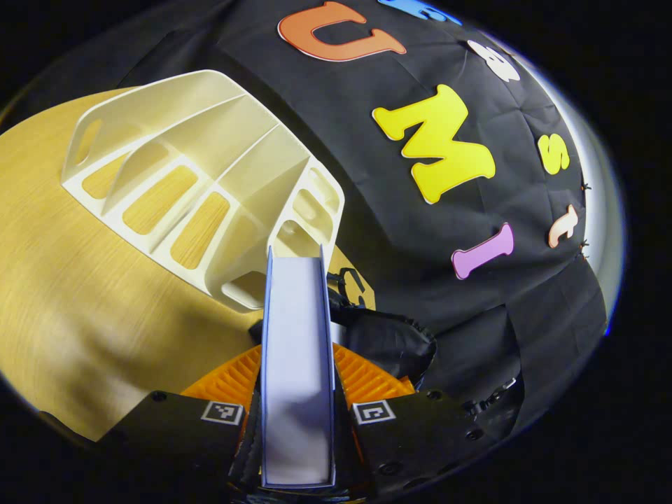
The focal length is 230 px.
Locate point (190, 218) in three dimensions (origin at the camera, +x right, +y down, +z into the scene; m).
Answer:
(-0.224, -0.062, 0.290)

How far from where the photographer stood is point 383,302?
889 mm

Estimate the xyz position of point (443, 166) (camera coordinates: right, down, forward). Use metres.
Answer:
(0.327, -0.280, 0.555)

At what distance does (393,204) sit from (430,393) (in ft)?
2.097

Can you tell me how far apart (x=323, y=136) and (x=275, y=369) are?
23.26 inches

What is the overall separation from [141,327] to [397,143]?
69.3 cm

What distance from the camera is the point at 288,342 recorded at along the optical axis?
104 mm

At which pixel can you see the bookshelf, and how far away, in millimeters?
(205, 190), 348 millimeters

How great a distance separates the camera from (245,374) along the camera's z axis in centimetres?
9.1

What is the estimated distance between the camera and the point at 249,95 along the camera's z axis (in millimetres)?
238

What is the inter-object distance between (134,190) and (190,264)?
0.161 meters

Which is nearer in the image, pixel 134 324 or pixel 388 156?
pixel 134 324

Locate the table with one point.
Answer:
[51,316]

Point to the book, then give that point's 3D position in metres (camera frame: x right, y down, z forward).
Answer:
[297,363], at (-0.017, 0.063, 0.096)

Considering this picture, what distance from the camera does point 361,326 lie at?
1.467 ft

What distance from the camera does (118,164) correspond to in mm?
182

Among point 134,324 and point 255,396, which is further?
point 134,324

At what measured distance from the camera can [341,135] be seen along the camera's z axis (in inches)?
20.33

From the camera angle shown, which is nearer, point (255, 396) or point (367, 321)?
point (255, 396)

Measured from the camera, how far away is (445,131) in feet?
1.587
